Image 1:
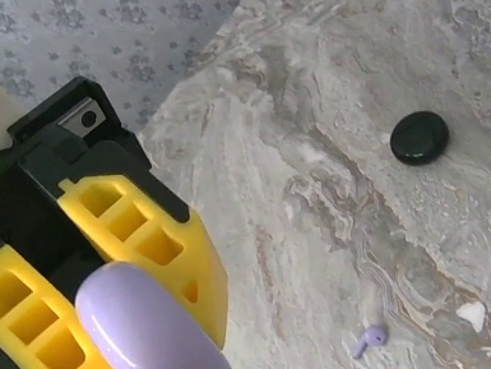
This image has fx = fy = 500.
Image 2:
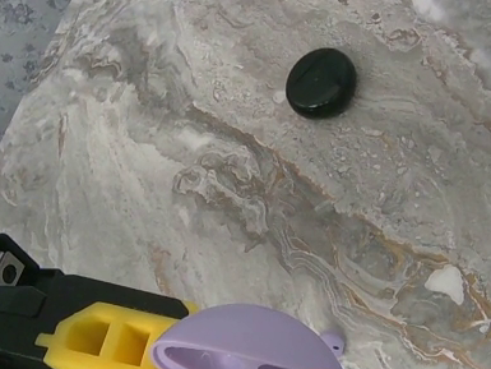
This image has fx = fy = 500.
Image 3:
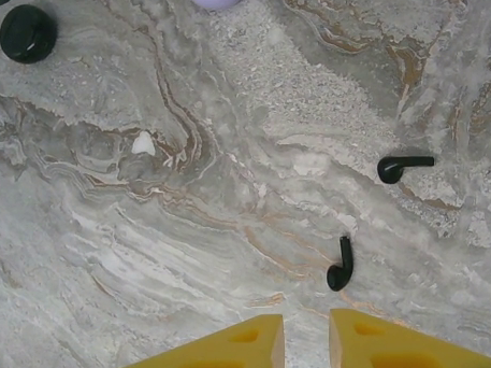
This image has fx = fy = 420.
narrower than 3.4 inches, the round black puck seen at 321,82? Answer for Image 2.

Yep

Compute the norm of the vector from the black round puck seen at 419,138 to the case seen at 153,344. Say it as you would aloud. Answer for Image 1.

Fourteen inches

